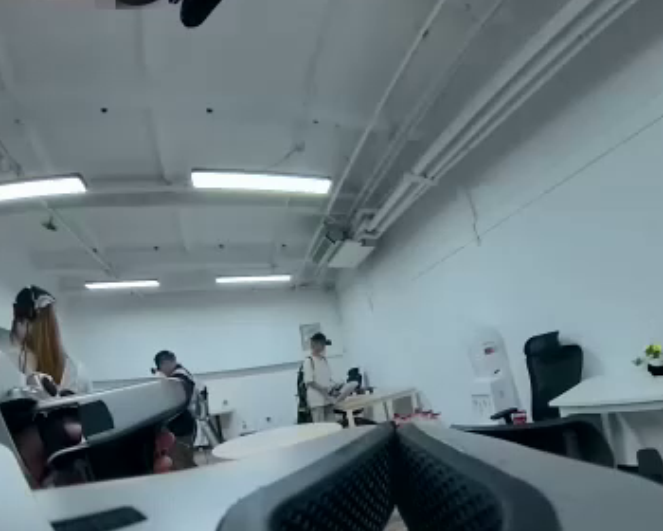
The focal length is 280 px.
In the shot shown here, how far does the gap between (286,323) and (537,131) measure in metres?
6.11

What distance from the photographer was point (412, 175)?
9.197ft

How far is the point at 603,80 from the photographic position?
1376mm

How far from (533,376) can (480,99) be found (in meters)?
2.37

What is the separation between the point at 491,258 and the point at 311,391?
3081 mm

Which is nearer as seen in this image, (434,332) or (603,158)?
(603,158)

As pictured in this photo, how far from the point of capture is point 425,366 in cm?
364.2

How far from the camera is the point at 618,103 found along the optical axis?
1.29 m

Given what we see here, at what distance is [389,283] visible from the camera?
15.313 feet

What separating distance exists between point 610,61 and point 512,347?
2663 millimetres

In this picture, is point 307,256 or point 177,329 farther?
point 177,329

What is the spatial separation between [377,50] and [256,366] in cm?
614.8

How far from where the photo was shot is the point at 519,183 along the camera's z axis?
2.24 m

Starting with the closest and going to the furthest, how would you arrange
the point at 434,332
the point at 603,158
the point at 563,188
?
the point at 603,158
the point at 563,188
the point at 434,332

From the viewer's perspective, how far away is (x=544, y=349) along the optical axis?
180.1 centimetres

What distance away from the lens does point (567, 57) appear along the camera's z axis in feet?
4.47

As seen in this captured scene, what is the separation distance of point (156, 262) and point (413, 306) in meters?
4.81

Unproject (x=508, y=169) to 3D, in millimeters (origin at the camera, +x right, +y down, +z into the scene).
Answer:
(1700, -967, 2378)

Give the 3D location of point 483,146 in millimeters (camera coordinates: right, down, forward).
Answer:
(1614, -1320, 2692)

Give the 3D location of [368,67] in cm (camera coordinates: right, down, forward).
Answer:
(32.4, -213.5, 272.3)

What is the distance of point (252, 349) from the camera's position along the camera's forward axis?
635.3 centimetres

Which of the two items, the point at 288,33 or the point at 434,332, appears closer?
the point at 288,33

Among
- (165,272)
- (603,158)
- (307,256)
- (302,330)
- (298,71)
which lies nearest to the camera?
(603,158)
